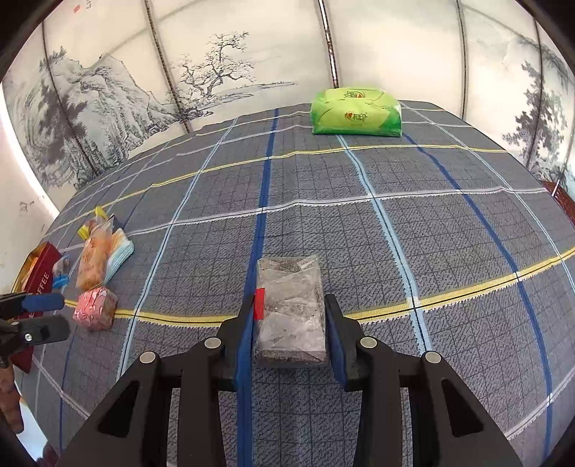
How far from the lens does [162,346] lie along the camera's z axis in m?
0.126

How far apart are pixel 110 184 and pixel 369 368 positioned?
0.631 metres

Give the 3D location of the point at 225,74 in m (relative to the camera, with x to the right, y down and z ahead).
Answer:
(-0.187, -0.497, 0.490)

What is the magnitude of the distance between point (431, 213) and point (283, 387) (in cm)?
17.6

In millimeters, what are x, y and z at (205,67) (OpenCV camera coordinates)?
(-247, -523, 467)

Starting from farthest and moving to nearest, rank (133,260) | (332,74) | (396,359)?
(332,74)
(133,260)
(396,359)

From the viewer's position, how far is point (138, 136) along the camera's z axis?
594mm

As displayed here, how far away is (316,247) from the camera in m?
0.162

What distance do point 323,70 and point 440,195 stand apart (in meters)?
0.541

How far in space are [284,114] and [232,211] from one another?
13.28 inches

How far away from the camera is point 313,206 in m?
0.195

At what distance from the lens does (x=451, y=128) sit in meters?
0.288

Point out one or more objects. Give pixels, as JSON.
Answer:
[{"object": "pink packet", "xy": [95, 309]}]

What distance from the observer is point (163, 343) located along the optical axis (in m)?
0.127

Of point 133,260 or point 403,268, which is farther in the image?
point 133,260

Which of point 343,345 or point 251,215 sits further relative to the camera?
point 251,215

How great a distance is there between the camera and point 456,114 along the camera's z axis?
51.4 centimetres

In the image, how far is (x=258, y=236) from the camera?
7.13 inches
